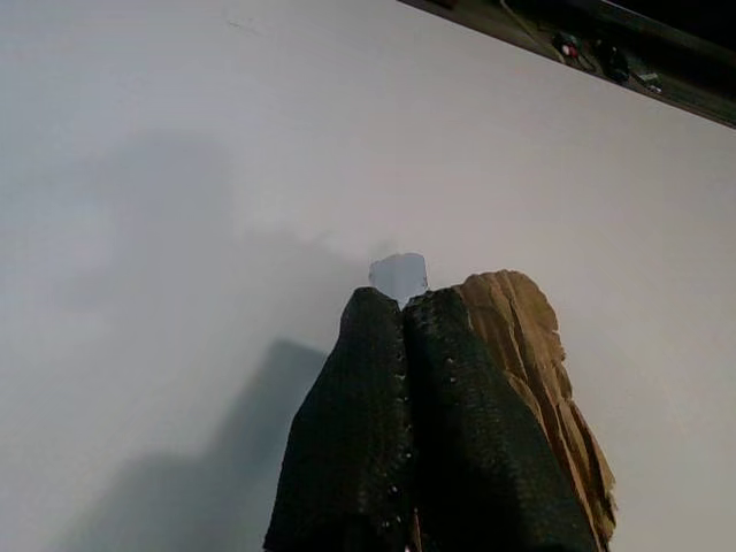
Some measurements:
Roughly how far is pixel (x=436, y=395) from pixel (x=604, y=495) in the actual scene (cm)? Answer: 6.6 cm
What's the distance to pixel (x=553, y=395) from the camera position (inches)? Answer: 4.6 in
